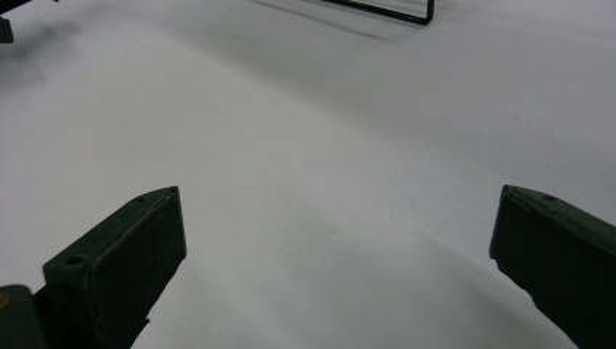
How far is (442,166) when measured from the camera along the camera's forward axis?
144 mm

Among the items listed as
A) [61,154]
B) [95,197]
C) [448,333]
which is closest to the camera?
[448,333]

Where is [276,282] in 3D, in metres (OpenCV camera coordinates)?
(-0.012, 0.044, 0.128)

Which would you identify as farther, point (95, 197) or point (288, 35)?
point (288, 35)

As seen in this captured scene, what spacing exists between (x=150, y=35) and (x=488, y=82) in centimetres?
29.5

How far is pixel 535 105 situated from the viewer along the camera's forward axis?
15.4 centimetres

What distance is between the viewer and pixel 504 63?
17.6 centimetres

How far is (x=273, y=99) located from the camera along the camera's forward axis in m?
0.20

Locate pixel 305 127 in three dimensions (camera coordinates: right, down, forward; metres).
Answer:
(-0.001, -0.027, 0.179)

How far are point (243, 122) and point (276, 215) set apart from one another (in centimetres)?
7.3

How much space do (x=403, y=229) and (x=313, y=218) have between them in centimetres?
3.9

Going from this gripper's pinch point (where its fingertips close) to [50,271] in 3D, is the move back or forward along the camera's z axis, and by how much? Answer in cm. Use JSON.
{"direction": "back", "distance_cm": 5.8}

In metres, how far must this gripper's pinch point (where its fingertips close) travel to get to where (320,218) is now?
0.03

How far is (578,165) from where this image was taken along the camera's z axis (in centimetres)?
13.1

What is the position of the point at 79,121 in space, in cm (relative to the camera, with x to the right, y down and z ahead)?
(-17.2, -4.0, 23.6)

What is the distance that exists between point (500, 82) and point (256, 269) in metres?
0.16

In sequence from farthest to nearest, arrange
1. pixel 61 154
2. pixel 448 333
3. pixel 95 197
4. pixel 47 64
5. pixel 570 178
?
pixel 47 64 → pixel 61 154 → pixel 95 197 → pixel 570 178 → pixel 448 333

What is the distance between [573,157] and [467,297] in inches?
3.11

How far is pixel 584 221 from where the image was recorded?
6.7cm

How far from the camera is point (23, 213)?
186 mm

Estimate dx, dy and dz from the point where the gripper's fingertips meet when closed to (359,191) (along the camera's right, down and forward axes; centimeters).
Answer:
(1.5, 0.1, 3.3)

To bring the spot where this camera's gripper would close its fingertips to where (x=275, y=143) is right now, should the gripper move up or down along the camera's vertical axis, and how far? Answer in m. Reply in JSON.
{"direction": "up", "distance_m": 0.024}

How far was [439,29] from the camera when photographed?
0.681 ft

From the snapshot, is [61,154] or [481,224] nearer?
[481,224]

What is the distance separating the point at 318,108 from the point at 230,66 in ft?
0.30

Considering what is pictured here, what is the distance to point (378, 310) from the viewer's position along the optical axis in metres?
0.11

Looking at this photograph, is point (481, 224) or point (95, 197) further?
point (95, 197)
